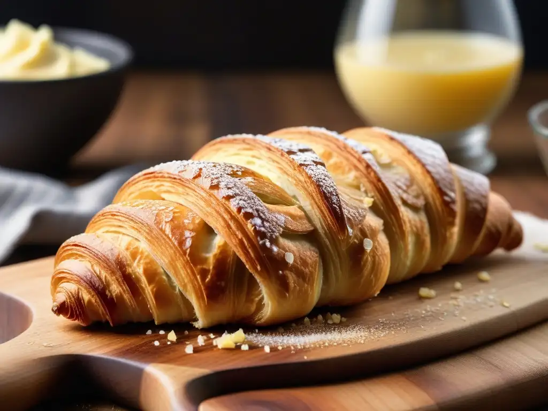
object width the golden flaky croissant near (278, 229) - 5.9 cm
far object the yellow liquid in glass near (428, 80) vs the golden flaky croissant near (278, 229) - the yellow liquid in glass
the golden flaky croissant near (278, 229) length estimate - 14.4 cm
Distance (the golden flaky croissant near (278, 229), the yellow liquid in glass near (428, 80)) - 23.3 cm
